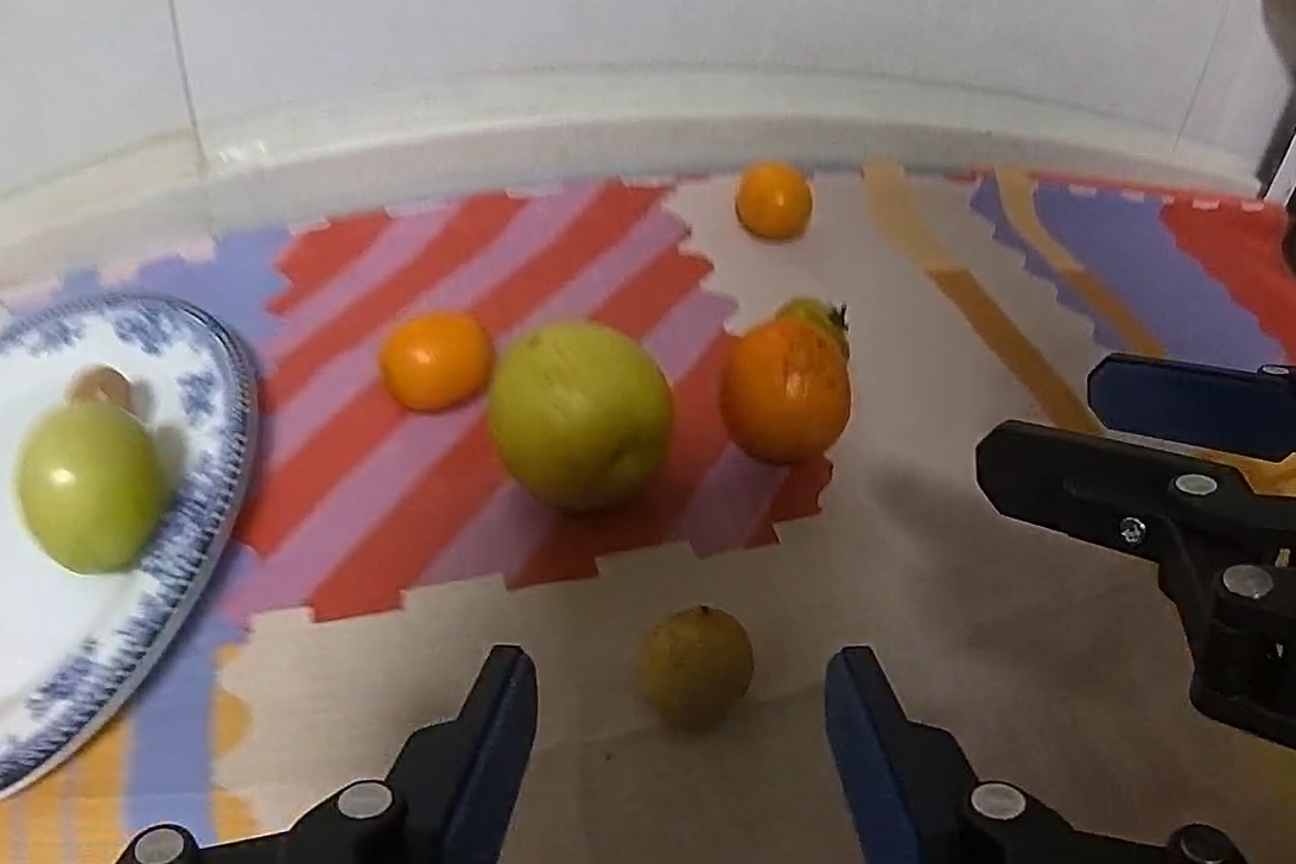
Prompt: The small yellowish fruit @ (694, 666): which way does the blue-rimmed white plate @ (213, 431) have to move to get there, right or left? Format: JSON
Response: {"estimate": "right"}

Prompt: Horizontal position check: is the blue-rimmed white plate @ (213, 431) right or left of the big green apple in the image? Format: JSON
Response: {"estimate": "left"}

Prompt: Does the small yellowish fruit @ (694, 666) have a width smaller than 1 centimeter? Format: JSON
Response: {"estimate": false}

Prompt: With the blue-rimmed white plate @ (213, 431) as the reference, is the small yellowish fruit @ (694, 666) down or up on screen? Format: JSON
Response: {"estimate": "down"}

Prompt: As the frame is displayed, does the small yellowish fruit @ (694, 666) sit down or up from the big green apple? Format: JSON
Response: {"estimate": "down"}

